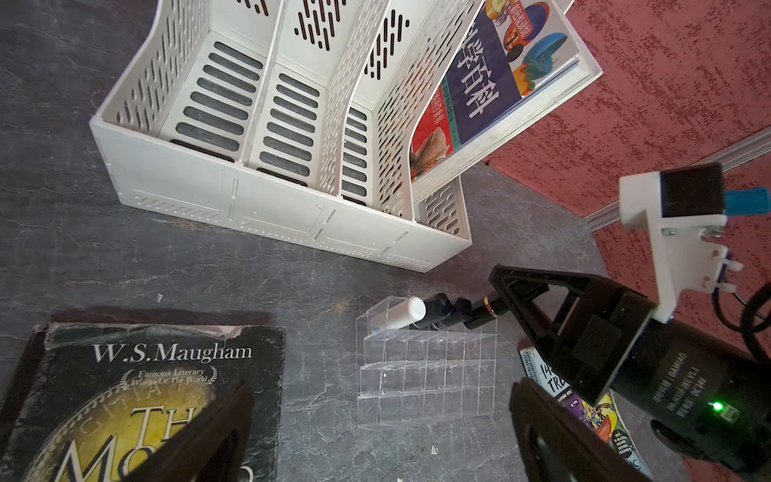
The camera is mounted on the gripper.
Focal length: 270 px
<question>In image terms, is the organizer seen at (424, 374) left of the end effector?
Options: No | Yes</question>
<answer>No</answer>
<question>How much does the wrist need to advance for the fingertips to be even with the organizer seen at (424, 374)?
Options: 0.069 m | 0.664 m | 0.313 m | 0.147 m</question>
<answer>0.147 m</answer>
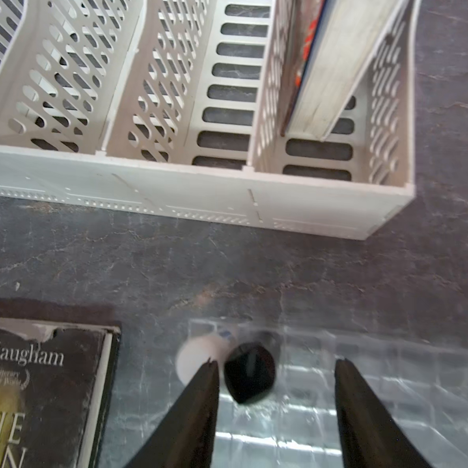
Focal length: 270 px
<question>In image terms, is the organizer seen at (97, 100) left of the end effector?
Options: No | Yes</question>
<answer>Yes</answer>
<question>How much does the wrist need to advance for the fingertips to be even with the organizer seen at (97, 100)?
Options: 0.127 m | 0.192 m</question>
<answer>0.192 m</answer>
